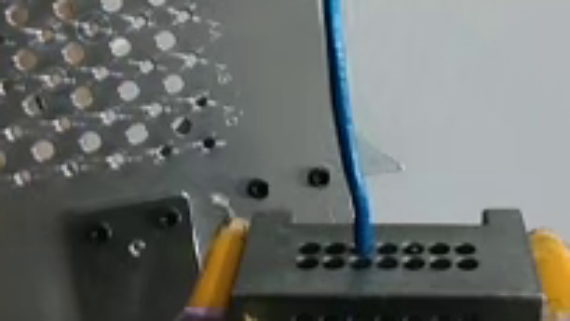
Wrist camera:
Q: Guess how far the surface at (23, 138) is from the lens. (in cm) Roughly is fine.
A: ~38 centimeters
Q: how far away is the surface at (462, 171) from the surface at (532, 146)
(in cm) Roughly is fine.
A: ~4 centimeters
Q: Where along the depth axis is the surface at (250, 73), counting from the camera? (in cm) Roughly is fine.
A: ~40 centimeters
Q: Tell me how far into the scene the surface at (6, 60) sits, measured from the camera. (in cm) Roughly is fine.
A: ~38 centimeters
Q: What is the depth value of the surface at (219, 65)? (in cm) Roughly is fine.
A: ~39 centimeters
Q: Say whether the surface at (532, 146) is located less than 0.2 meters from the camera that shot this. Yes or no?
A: No
